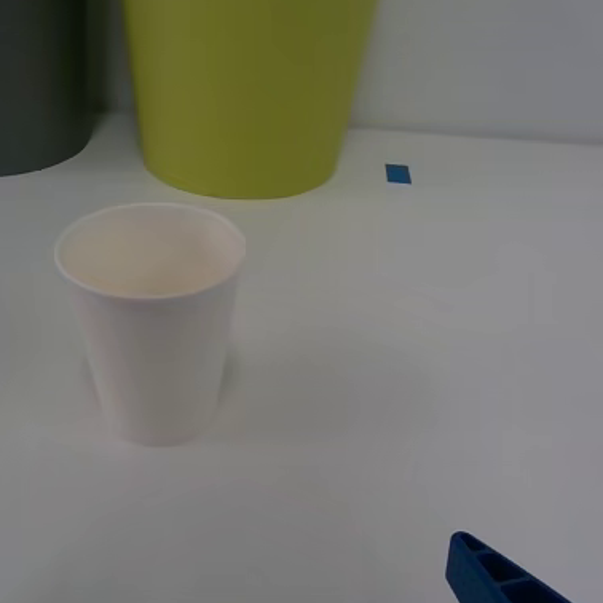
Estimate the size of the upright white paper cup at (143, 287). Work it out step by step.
Physical span ≈ 9.8 cm
Edges: (120, 434), (158, 202)
Apparent span = √((158 − 120)² + (434 − 202)²) = 235 px
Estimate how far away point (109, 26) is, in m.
0.53
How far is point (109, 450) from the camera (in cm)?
26.5
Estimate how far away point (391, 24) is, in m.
0.52
